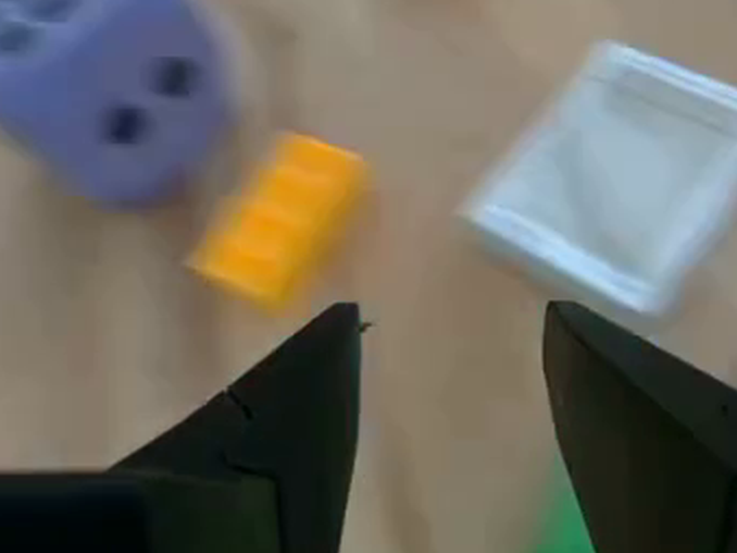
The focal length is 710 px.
Query: Should the die located at x=101, y=55 be slid right or left to be centred horizontally, assuming the camera doesn't move?
Result: Right.
Query: Can you tell me which way the gripper should slide sideways to line up with the yellow brick located at x=277, y=216?
Result: Left.
Query: In image coordinates, must the yellow brick located at x=277, y=216 move up or down to reach the die located at x=101, y=55?
Result: Up.
